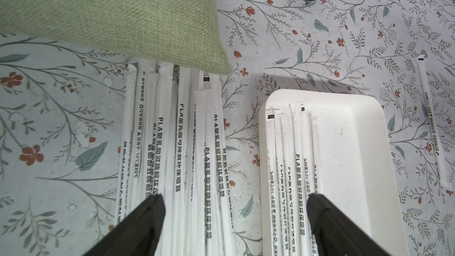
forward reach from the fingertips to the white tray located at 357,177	122mm.
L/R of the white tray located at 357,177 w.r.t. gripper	Right.
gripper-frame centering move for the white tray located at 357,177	Right 171mm, then down 118mm.
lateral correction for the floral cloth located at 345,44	Right.
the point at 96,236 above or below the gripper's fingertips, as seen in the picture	Below.
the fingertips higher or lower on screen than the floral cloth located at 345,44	Lower.
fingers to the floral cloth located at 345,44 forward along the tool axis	255mm.
